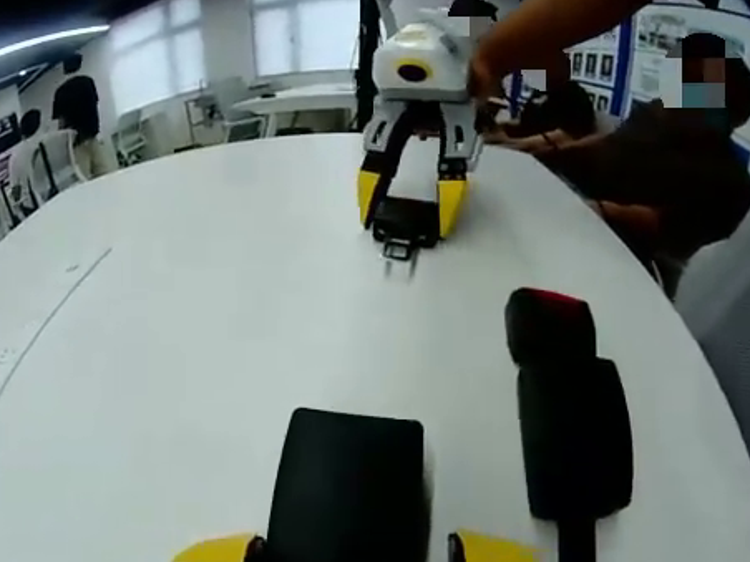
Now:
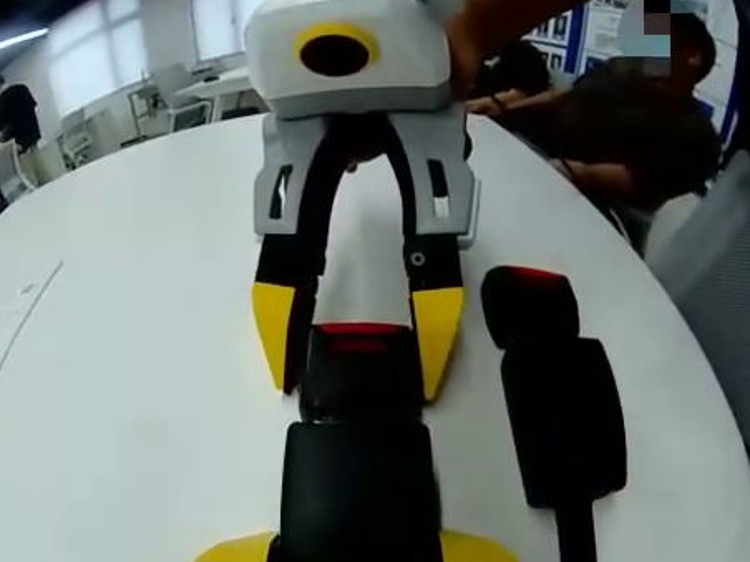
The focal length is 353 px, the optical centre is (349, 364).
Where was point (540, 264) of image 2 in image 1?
[562, 288]
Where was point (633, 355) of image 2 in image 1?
[650, 386]
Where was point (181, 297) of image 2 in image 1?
[223, 292]
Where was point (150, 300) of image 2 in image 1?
[193, 292]
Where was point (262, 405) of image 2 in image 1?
[288, 395]
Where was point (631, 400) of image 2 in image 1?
[644, 428]
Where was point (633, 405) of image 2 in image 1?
[646, 433]
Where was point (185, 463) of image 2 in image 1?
[206, 438]
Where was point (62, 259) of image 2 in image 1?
[111, 247]
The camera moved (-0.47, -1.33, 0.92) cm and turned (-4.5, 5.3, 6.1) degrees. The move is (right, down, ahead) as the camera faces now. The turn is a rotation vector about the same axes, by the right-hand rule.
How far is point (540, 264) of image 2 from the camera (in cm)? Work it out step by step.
In image 1: (562, 288)
Lens distortion: too large to triangulate
Estimated depth ≈ 22.0 cm
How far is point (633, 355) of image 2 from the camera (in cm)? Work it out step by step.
In image 1: (650, 386)
Lens distortion: too large to triangulate
Estimated depth ≈ 17.0 cm
